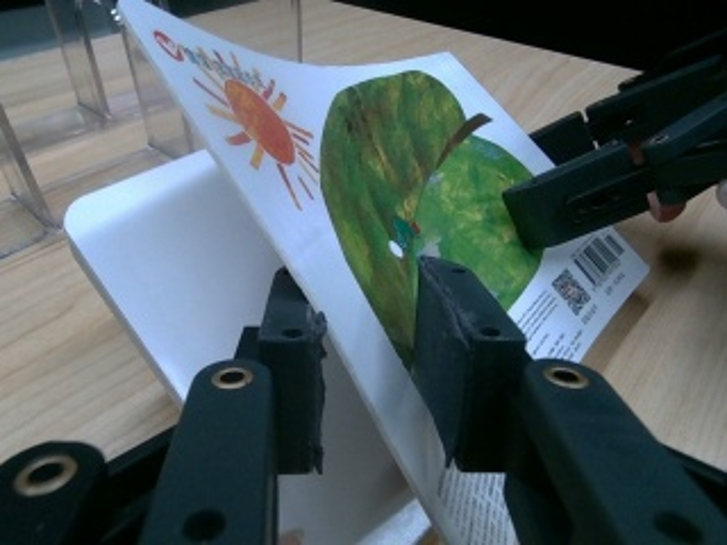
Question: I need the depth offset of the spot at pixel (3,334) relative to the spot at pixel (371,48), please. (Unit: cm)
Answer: approx. -28.2 cm

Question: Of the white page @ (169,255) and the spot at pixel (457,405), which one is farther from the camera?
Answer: the white page @ (169,255)

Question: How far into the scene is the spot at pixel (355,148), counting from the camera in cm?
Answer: approx. 13.4 cm

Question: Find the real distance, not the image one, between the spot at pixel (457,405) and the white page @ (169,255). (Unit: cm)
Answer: approx. 7.3 cm

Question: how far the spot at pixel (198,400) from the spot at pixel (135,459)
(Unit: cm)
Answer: approx. 1.2 cm

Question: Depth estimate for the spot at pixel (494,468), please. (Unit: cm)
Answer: approx. 8.0 cm

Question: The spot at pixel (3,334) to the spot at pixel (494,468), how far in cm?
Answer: approx. 19.0 cm

